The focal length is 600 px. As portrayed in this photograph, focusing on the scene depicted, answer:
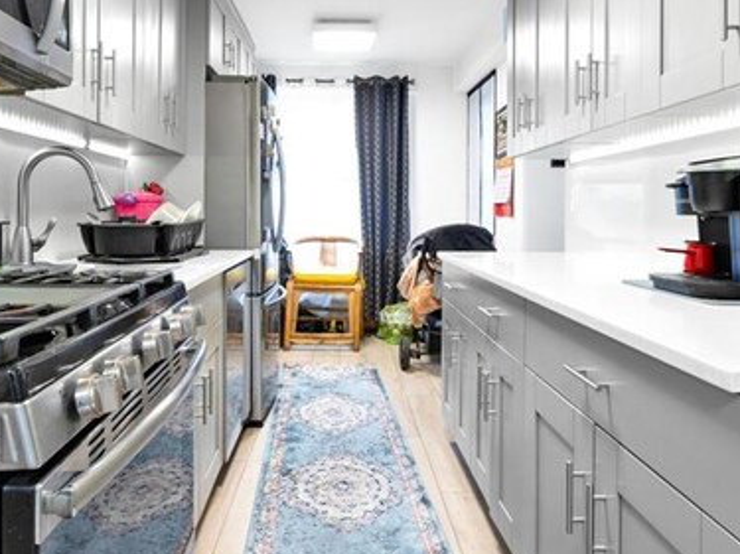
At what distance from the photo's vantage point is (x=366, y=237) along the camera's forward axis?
17.5 ft

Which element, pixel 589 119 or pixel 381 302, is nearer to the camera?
pixel 589 119

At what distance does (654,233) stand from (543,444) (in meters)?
1.11

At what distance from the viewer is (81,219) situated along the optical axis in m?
2.54

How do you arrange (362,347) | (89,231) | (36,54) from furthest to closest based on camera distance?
(362,347) → (89,231) → (36,54)

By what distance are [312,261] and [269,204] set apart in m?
1.97

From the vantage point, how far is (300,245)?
5.33 m

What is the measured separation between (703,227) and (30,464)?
5.25 feet

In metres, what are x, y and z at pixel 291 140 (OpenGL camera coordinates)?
(-0.72, 1.24, -5.31)

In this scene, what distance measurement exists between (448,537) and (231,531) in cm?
73

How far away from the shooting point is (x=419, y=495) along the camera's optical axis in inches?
92.6

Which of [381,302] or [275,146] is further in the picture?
[381,302]

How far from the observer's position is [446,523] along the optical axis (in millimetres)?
2161

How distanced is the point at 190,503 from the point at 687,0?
1.75 metres

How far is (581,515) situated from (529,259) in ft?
4.75

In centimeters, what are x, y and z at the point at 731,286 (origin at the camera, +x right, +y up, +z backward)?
(82, -2, -140)

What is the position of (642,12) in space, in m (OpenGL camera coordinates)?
(0.78, 0.77, -1.69)

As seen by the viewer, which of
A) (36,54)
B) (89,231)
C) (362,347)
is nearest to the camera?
(36,54)

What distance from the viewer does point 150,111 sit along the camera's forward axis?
2.45m

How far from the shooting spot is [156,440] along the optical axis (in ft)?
3.78

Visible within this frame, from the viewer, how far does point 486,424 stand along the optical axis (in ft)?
6.92

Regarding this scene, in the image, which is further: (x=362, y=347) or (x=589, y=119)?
(x=362, y=347)

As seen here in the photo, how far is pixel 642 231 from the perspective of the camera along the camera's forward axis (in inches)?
91.5
